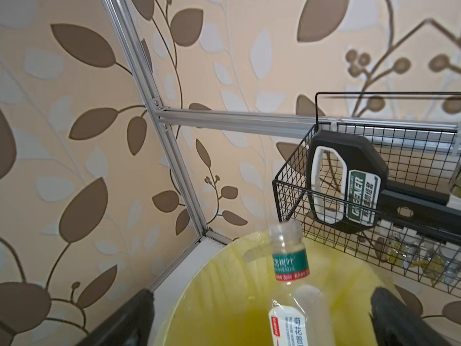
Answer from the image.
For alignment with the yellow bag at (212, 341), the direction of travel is left.
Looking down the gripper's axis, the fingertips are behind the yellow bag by 121 mm.
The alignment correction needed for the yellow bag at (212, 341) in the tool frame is 70 mm to the left and 248 mm down.
